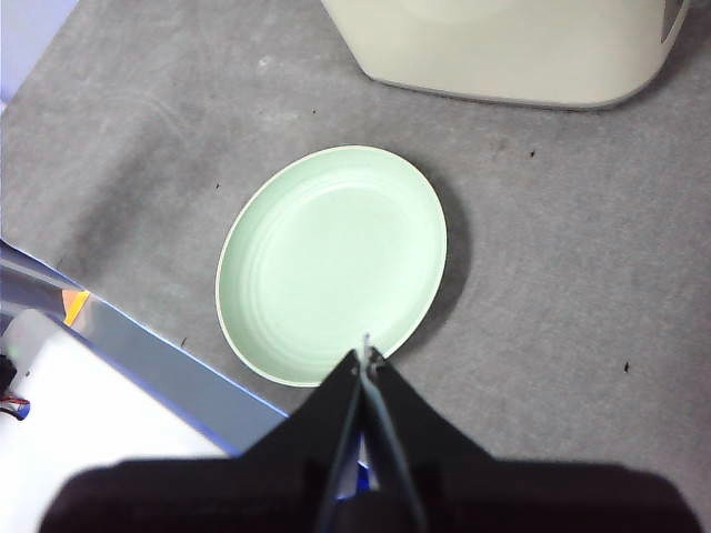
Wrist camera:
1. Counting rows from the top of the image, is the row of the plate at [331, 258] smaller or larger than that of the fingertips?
smaller
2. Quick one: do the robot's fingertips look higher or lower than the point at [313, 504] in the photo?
higher
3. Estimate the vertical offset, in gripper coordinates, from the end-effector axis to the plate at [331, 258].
2.8 in down
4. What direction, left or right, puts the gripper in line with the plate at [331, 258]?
left
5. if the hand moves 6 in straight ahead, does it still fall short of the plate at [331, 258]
yes
